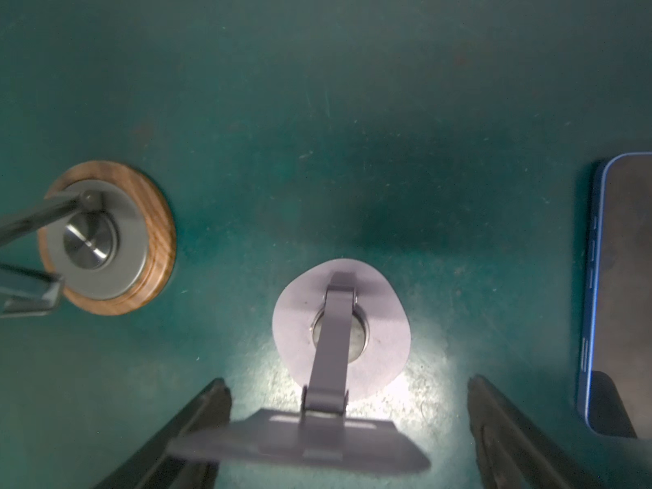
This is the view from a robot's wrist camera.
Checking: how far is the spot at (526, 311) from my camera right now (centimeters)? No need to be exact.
15 centimeters, roughly.
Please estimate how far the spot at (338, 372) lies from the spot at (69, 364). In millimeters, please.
Looks like 214 millimeters.
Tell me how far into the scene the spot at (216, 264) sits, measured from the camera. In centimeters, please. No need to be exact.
Roughly 19 centimeters from the viewpoint.
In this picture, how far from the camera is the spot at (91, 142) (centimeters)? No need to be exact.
It's 20 centimeters away.
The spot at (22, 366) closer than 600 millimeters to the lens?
Yes
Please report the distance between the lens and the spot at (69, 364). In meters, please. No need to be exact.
0.21 meters.
